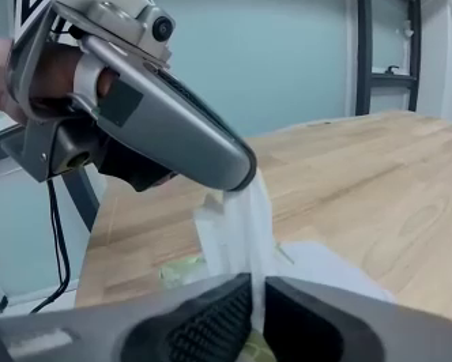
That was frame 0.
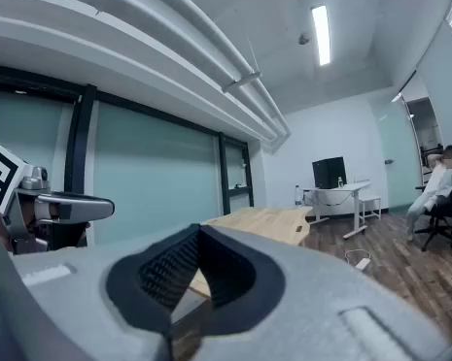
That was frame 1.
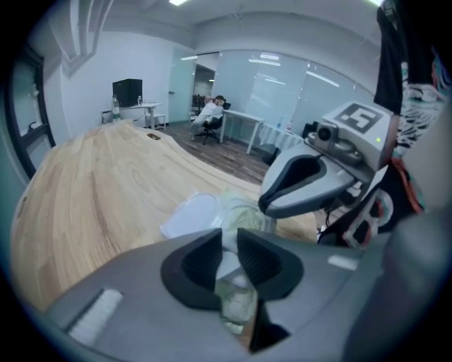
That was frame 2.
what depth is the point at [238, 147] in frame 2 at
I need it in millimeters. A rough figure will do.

2542 mm

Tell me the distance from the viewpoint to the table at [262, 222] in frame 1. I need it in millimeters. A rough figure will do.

1158 mm

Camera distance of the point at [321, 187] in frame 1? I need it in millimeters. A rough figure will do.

2522 mm

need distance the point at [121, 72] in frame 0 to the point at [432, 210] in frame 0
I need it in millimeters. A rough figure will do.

383 mm

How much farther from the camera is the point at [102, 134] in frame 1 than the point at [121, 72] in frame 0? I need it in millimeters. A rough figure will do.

740 mm

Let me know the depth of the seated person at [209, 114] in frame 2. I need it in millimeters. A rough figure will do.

2047 mm

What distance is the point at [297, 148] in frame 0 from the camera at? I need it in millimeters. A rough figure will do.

508 mm

